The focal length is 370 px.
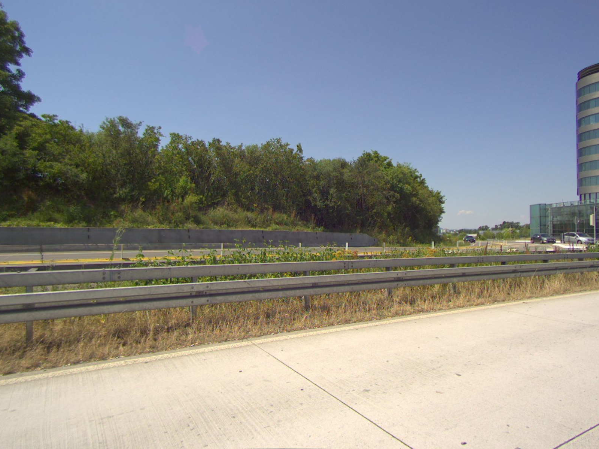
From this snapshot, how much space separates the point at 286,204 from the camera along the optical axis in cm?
2911

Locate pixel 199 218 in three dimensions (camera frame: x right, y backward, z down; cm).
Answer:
(-604, -2214, -33)

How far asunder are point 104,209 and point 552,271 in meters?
20.2

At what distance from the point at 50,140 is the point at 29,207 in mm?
5826

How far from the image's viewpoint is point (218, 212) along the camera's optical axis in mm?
23376

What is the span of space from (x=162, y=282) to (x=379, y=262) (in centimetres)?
404

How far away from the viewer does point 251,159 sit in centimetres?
2709

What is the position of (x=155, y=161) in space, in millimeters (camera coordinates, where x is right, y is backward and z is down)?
(-9901, -25100, -4163)

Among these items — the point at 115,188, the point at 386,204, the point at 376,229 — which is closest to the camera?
the point at 115,188

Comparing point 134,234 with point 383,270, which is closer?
point 383,270

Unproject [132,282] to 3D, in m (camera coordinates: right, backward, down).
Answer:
(-2.69, -5.86, 0.90)

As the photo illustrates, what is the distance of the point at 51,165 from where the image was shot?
17.8 metres

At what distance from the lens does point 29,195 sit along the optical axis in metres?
17.6

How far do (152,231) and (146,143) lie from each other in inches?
259

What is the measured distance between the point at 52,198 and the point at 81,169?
2025 millimetres

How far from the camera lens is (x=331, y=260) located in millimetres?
6693

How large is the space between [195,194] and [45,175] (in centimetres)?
862

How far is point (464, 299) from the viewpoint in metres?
7.66

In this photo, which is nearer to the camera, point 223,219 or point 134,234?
point 134,234

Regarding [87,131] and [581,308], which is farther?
[87,131]

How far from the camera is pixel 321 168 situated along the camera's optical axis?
96.4 ft

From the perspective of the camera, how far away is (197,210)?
22193 millimetres

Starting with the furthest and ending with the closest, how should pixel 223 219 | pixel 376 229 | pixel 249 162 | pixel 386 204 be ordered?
pixel 386 204
pixel 376 229
pixel 249 162
pixel 223 219
